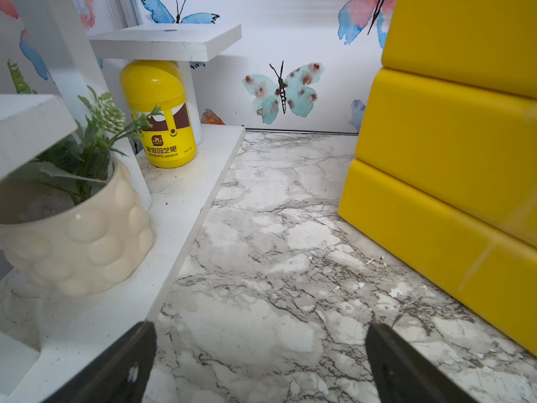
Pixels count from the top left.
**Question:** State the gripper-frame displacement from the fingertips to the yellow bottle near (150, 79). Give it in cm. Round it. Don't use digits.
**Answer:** left: twelve centimetres; up: nine centimetres; forward: twenty-three centimetres

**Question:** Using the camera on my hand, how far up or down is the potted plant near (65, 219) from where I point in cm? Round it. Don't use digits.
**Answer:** up: one centimetre

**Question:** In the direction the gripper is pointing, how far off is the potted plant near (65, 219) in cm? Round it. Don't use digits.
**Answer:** seven centimetres

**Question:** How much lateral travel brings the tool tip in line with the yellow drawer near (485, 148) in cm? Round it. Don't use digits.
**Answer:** right: fourteen centimetres

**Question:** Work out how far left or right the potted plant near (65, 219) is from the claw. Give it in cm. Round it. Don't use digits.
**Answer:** left: thirteen centimetres

